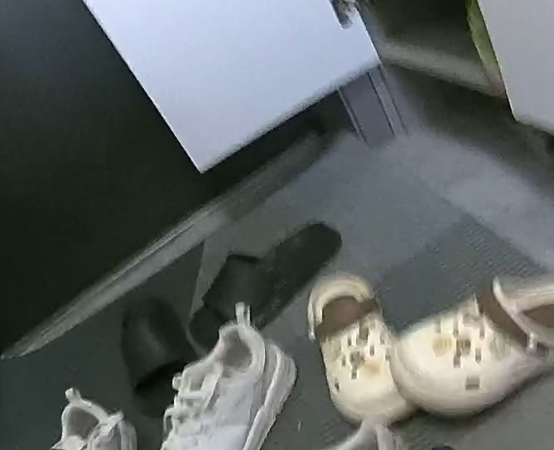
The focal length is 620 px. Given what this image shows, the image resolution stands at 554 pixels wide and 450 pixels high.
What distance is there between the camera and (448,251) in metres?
0.906

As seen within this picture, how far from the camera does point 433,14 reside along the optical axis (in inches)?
42.74

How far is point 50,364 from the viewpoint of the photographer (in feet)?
3.756

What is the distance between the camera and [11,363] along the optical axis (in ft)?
3.838

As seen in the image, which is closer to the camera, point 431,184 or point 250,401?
point 250,401

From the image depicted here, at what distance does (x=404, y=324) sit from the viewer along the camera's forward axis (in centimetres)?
84.1

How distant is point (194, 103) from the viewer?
3.354 ft

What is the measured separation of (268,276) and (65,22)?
24.08 inches

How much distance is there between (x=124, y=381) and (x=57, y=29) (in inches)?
26.15

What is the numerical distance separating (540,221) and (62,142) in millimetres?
875

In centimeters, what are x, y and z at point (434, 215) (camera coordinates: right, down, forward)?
(25.5, -2.0, 98.4)

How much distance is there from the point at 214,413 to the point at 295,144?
742 mm

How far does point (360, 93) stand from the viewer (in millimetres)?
1151

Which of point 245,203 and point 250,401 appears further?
point 245,203

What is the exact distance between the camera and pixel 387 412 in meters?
0.692

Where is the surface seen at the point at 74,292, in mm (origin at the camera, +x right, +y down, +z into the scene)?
(-437, 139, 1282)

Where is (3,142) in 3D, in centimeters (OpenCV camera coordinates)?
(-52.4, -17.3, 110.8)

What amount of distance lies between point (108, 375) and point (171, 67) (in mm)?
543

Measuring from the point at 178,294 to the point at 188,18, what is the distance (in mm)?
501

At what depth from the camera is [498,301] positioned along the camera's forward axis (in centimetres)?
63.2
